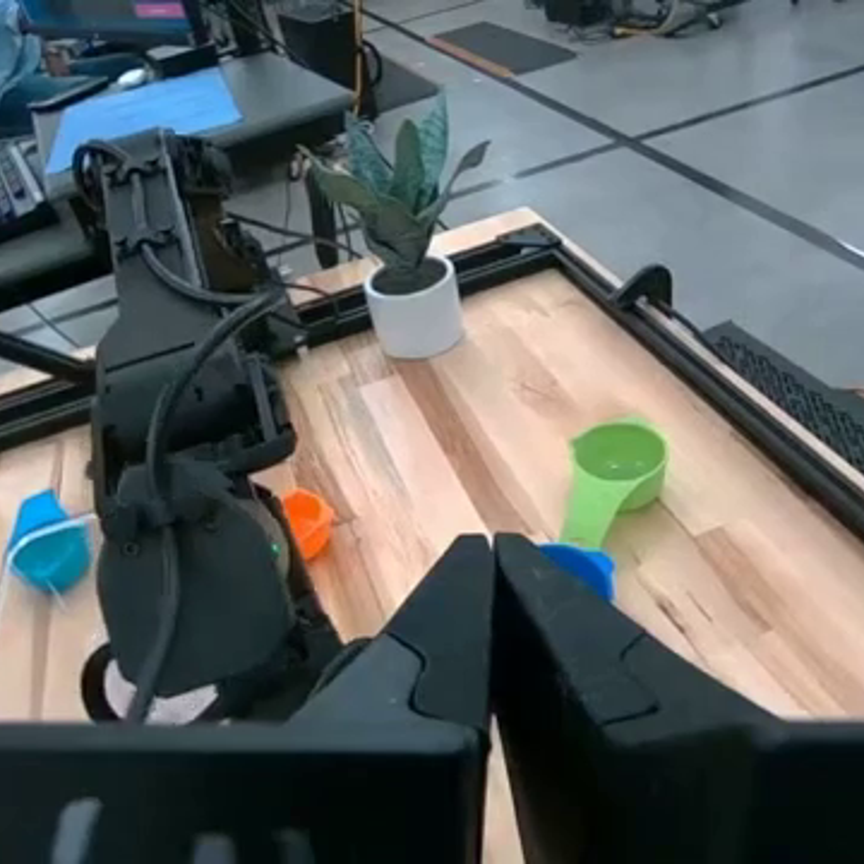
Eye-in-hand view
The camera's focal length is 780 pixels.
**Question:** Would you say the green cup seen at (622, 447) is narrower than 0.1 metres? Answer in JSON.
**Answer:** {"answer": true}

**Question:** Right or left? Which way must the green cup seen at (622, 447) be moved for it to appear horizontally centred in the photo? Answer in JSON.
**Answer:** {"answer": "left"}

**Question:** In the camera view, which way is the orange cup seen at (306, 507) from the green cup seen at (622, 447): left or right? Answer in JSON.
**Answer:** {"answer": "left"}

